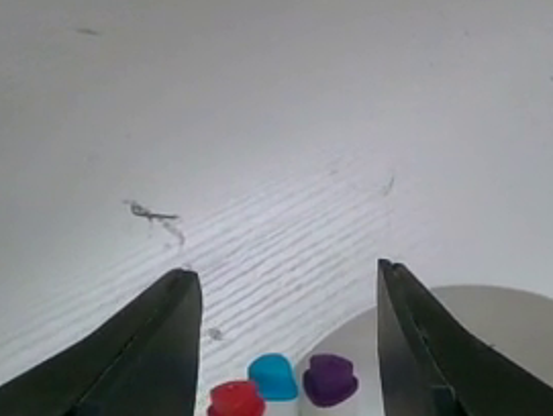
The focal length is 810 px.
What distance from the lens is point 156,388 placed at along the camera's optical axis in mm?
108

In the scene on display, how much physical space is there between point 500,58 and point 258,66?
11.6cm

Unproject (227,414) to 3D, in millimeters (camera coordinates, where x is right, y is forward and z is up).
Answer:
(-10, 173, -44)

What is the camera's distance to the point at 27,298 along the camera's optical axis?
0.29m

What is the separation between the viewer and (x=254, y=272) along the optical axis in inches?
12.11

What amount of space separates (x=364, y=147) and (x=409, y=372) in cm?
24.6

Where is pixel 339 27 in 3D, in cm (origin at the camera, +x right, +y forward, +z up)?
(2.8, 35.7, 8.1)

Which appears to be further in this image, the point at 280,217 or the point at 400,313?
the point at 280,217

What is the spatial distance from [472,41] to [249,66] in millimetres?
107

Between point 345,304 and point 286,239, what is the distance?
34 millimetres

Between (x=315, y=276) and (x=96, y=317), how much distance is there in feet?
0.27

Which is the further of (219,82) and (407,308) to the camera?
(219,82)

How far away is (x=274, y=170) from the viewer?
32.5 cm

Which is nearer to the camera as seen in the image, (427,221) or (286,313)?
(286,313)

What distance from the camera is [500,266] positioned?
32.9 centimetres

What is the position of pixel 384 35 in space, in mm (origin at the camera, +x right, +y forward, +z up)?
(49, 360, 78)

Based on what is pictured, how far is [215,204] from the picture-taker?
12.40 inches

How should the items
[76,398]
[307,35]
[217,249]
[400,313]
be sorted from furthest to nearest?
[307,35] → [217,249] → [400,313] → [76,398]

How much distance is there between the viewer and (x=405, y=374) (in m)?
0.10

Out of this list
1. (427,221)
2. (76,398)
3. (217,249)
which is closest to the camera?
(76,398)

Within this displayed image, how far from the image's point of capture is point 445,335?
10.6 cm

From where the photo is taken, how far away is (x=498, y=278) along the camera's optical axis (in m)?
0.33

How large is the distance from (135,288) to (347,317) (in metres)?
0.08
